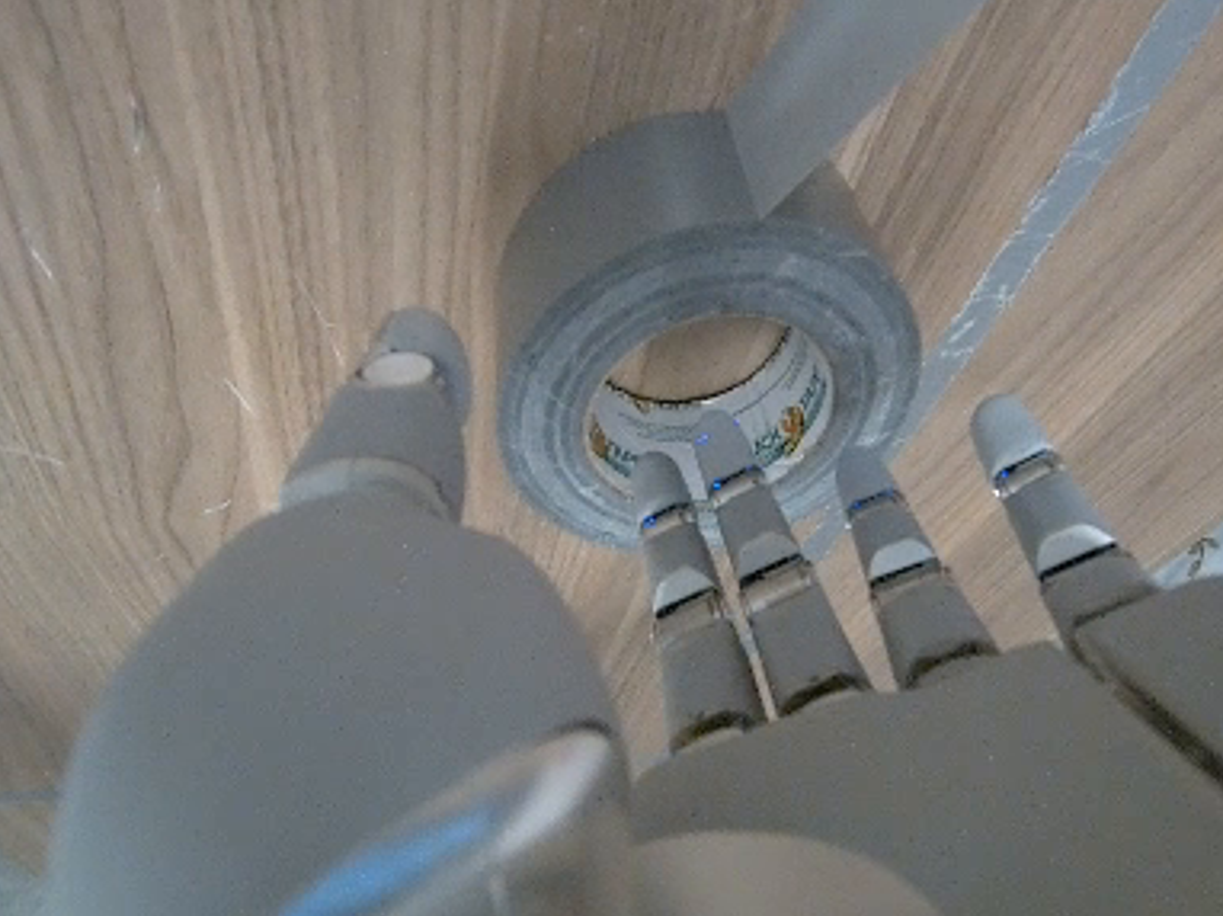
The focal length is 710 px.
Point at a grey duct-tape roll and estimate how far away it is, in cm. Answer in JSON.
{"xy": [641, 254], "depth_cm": 17.0}
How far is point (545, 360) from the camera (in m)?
0.187
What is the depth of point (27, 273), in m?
0.201
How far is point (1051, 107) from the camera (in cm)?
21.2
